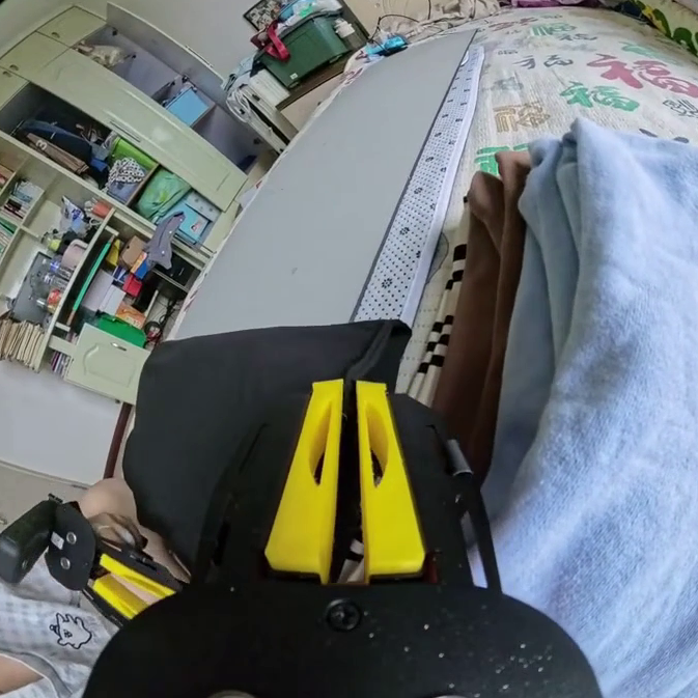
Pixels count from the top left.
- point (423, 318) z-depth: 21.6 cm
- depth to point (560, 222): 9.9 cm
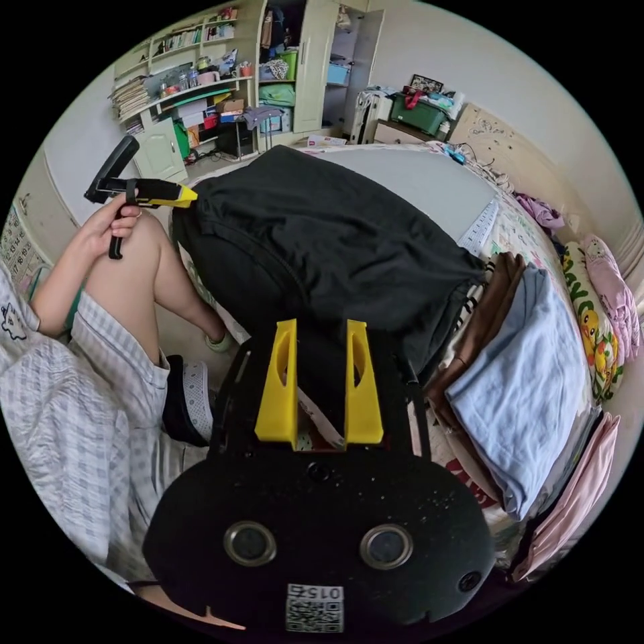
- point (323, 172) z-depth: 29.6 cm
- depth to point (455, 424): 16.7 cm
